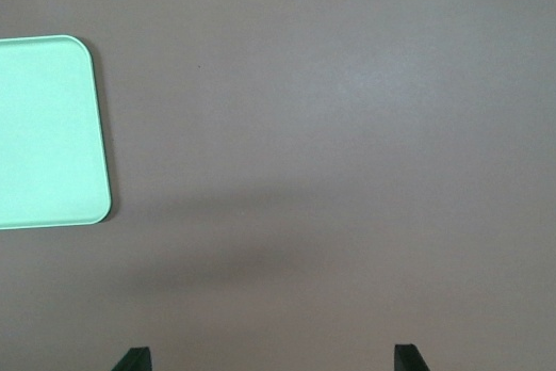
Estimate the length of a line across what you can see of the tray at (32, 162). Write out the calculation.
True span ≈ 26.6 cm
Opposite edges: (23, 38), (34, 226)
Span in pixels = √((34 − 23)² + (226 − 38)²) = 188 px
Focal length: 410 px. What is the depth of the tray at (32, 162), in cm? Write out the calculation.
Depth = focal length × true span ÷ span in pixels = 410 × 26.6 ÷ 188 = 58.0 cm
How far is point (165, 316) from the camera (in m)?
0.633
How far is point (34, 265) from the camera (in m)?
0.624
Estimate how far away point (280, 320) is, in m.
0.631
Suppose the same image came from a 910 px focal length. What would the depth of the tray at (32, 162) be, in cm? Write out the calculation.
Depth = focal length × true span ÷ span in pixels = 910 × 26.6 ÷ 188 = 128.8 cm
